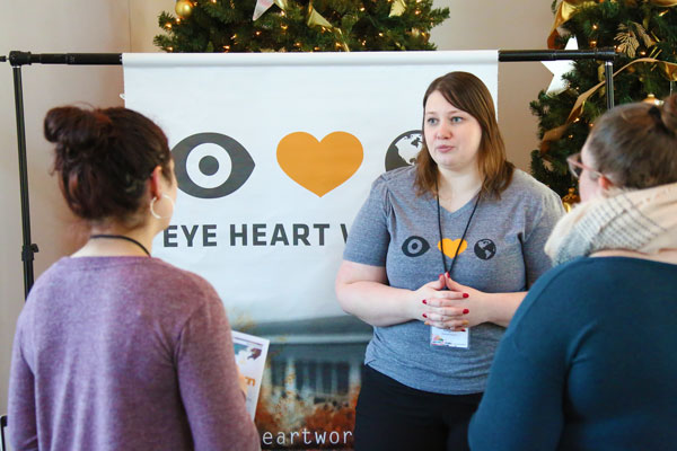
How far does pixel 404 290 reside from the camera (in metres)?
1.58

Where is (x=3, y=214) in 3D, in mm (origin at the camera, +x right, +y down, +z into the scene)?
(-1281, -41, 2209)

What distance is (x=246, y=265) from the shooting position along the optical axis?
82.6 inches

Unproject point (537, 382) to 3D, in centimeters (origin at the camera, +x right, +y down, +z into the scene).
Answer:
(29, 23, 84)

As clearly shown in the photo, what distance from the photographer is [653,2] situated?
2420 millimetres

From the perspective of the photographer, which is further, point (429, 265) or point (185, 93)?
point (185, 93)

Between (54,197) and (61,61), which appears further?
(54,197)

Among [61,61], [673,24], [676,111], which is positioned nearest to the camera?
[676,111]

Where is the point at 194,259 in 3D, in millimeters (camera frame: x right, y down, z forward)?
(-520, 124, 2084)

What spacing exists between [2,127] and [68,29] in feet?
2.42

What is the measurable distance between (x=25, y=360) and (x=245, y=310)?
1.15 metres

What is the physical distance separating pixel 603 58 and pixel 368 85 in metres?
0.83

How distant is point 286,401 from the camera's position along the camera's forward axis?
213cm

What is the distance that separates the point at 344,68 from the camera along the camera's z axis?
6.85 feet

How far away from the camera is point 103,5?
301cm

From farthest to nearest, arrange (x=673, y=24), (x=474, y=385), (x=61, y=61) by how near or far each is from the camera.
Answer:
(x=673, y=24), (x=61, y=61), (x=474, y=385)

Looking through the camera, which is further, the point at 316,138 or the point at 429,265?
the point at 316,138

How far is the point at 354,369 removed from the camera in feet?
7.03

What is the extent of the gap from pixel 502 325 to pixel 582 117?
1372mm

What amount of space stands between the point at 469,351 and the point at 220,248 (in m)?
0.99

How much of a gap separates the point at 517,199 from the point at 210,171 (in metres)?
1.08

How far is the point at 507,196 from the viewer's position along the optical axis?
1.60 meters

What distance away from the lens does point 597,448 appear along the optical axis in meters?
0.85
